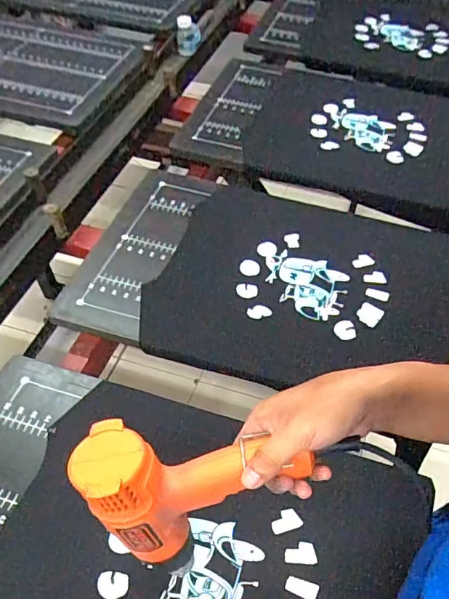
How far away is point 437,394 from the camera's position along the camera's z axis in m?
0.361

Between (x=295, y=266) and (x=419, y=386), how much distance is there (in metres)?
0.499

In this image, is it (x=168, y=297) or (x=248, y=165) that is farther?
(x=248, y=165)

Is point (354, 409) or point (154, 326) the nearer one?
point (354, 409)

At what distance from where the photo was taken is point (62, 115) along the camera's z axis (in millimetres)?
1216

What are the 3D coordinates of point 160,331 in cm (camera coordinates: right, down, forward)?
(-9.4, 6.1, 74.1)

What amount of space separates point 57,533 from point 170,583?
14.9 centimetres

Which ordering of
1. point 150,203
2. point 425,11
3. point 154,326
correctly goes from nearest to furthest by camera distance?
1. point 154,326
2. point 150,203
3. point 425,11

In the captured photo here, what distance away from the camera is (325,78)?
1.330 metres

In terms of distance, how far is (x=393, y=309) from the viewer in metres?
0.770

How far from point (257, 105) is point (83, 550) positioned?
1.028 m

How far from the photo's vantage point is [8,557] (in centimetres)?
49.6

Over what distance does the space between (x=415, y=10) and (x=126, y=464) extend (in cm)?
227.5

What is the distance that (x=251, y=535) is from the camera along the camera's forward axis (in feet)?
1.666

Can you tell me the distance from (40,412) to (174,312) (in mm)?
249

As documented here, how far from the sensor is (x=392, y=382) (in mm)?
354

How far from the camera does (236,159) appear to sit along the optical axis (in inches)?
46.39

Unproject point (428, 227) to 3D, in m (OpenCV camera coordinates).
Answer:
(0.389, -0.117, 0.948)

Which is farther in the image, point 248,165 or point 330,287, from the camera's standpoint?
point 248,165

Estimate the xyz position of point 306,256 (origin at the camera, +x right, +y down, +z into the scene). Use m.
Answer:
(0.146, -0.058, 0.863)

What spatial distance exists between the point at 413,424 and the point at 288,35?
1.402 m

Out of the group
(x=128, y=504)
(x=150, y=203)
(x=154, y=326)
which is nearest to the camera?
(x=128, y=504)

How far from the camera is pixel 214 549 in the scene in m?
0.497
